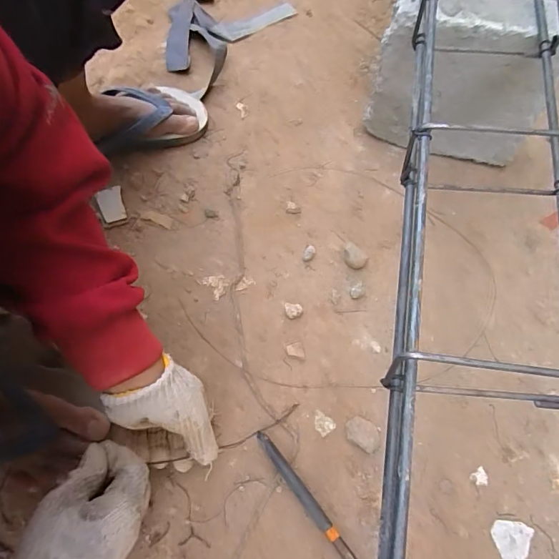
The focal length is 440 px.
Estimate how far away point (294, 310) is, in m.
0.548
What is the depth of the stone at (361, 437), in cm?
48.4
